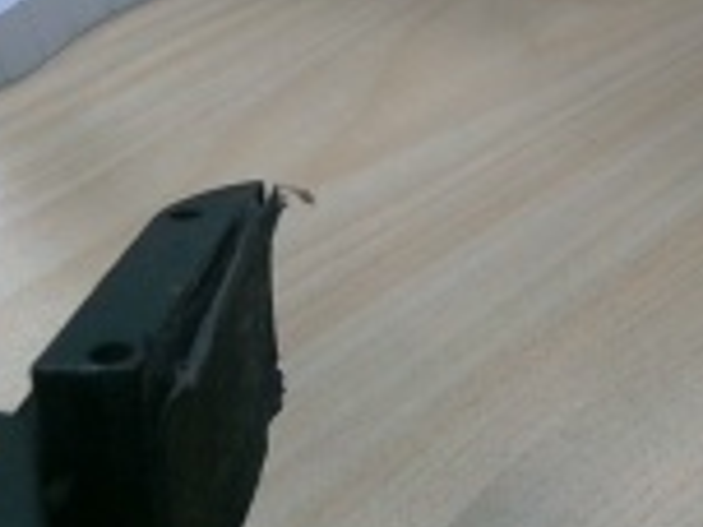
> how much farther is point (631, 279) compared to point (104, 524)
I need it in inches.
My estimate is 3.5 inches.
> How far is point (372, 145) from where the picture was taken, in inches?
Estimated at 7.7 inches.
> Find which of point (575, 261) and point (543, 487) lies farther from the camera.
That's point (575, 261).
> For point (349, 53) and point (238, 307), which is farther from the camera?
Point (349, 53), by depth.
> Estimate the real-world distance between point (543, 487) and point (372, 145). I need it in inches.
3.2 inches or so.
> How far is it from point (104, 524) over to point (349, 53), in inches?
~6.2 inches
